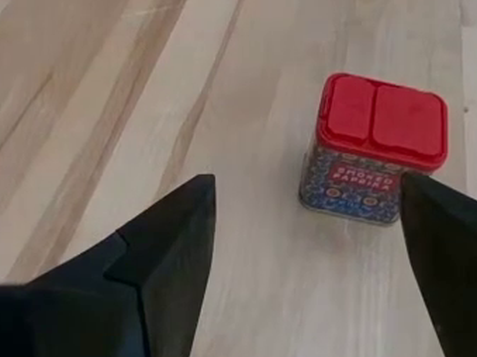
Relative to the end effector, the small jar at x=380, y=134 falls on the right.
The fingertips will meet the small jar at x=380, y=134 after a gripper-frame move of 1.9 inches right, 1.3 inches down and 4.4 inches forward.
